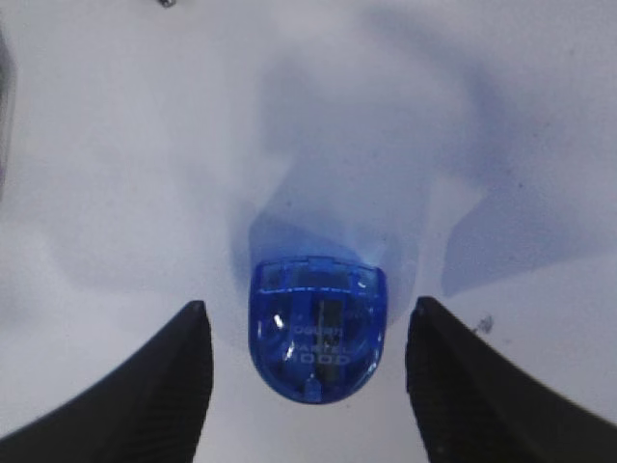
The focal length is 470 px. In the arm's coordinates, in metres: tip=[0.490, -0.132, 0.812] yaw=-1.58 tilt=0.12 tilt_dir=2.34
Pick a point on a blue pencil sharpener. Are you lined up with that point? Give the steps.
Blue pencil sharpener: pixel (317, 329)
Going straight down, the gripper lands at: (306, 308)
Gap right in the image ≈ 0.003 m
Gap up in the image ≈ -0.006 m
Image right, in the arm's axes = (cos(yaw), sin(yaw)) = (cos(-1.58), sin(-1.58)) = (-0.009, -1.000)
Image up, in the arm's axes = (-sin(yaw), cos(yaw)) = (1.000, -0.009)
Move = gap right × image right + gap up × image up = 0.003 × (-0.009, -1.000) + (-0.006) × (1.000, -0.009) = (-0.006, -0.003) m
Target = tip + move = (0.490, -0.132) + (-0.006, -0.003) = (0.484, -0.135) m
Distance to move = √((-0.006)² + (-0.003)²) = 0.007 m
Lined up (within 0.02 m)? 0.007 < 0.02, so yes
